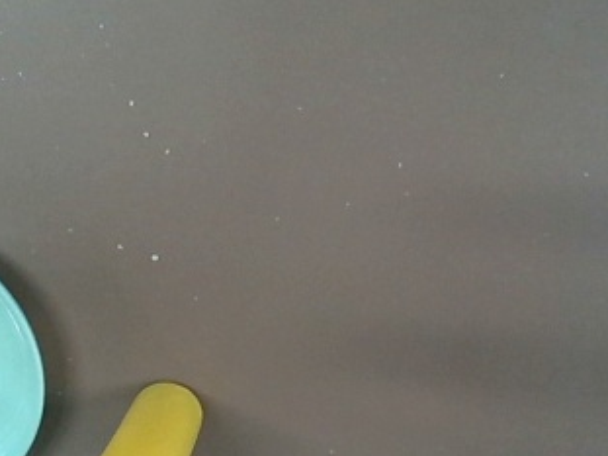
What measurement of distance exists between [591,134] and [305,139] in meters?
0.170

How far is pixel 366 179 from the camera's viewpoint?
18.24 inches

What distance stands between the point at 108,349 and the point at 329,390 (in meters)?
0.148

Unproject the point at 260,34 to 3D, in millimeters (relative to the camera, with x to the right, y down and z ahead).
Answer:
(-25, -112, 448)

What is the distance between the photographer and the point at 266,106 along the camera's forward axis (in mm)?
456

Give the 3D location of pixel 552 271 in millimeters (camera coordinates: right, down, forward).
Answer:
(155, 27, 471)

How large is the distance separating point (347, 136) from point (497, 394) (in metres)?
0.195

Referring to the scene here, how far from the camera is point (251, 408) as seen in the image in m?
0.500

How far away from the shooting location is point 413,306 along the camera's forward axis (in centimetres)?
47.8

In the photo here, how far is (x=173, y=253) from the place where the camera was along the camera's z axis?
1.571 feet

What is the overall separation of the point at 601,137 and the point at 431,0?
13.0 centimetres

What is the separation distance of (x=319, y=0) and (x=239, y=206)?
0.129m

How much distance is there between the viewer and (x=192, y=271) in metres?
0.481

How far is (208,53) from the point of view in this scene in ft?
1.480

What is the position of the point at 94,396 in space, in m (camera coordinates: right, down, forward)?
(-0.141, 0.114, 0.504)

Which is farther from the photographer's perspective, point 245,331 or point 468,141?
point 245,331

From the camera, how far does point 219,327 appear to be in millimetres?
489

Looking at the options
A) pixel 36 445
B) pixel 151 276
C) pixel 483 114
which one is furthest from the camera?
pixel 36 445

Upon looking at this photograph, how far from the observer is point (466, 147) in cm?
45.7

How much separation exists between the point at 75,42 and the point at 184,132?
8.1 cm

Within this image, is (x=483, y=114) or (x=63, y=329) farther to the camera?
(x=63, y=329)

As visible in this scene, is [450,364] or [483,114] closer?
[483,114]

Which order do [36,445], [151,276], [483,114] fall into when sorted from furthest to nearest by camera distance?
[36,445] > [151,276] > [483,114]
